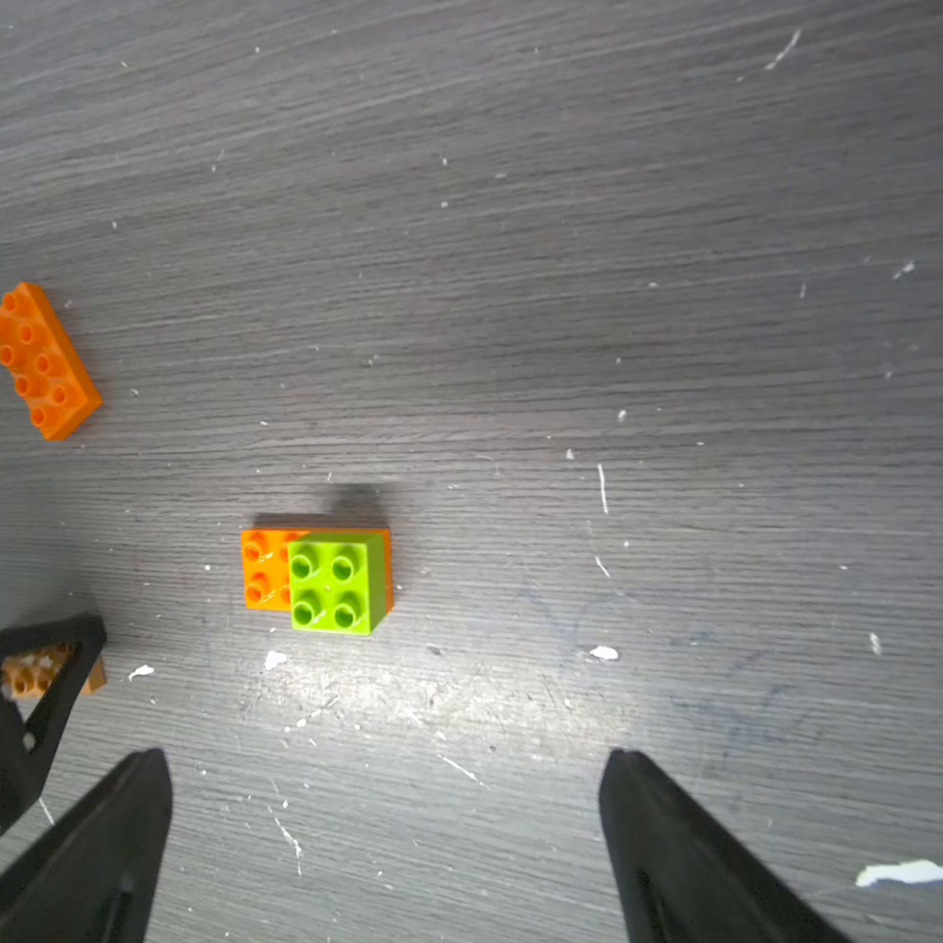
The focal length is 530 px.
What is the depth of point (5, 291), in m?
0.27
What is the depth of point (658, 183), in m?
0.17
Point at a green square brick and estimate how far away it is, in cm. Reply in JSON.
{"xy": [336, 564], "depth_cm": 19.0}
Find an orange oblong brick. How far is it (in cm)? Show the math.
Position in the image: (53, 384)
Edge pixels: (4, 295), (76, 427)
Size in pixels = √((76 - 4)² + (427 - 295)²) = 150 px
Real size ≈ 6.8 cm
Depth = focal length × real size / size in pixels = 530 × 6.8 / 150 = 24.0 cm
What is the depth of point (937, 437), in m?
0.16
